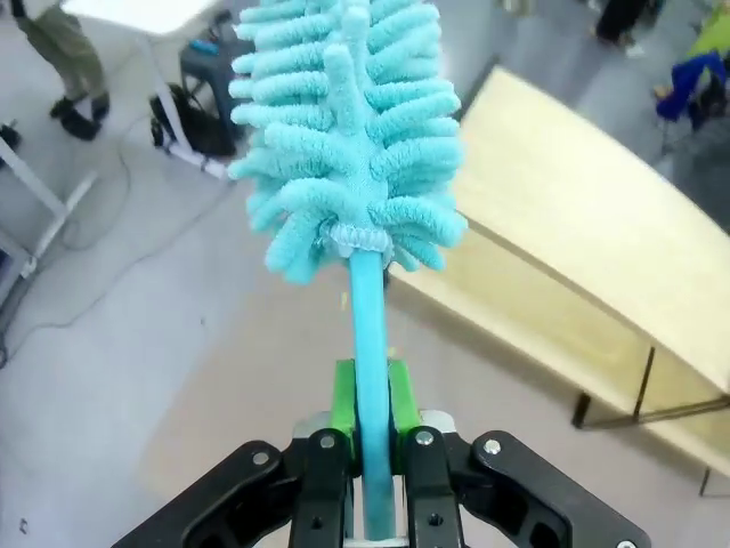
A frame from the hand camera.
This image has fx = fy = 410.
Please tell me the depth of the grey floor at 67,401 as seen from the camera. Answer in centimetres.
122.4 cm.

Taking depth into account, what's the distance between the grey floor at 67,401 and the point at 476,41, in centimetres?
266.0 cm.

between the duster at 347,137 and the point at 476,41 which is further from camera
The point at 476,41.

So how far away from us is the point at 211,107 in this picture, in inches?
68.0 in.

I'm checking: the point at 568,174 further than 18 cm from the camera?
Yes.

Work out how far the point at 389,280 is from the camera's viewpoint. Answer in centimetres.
66.3 cm.

